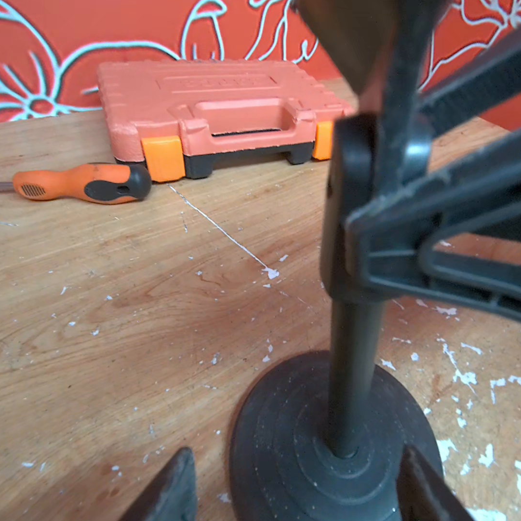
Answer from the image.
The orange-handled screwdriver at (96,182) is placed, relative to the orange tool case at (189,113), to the left in this shot.
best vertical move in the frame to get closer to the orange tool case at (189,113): up
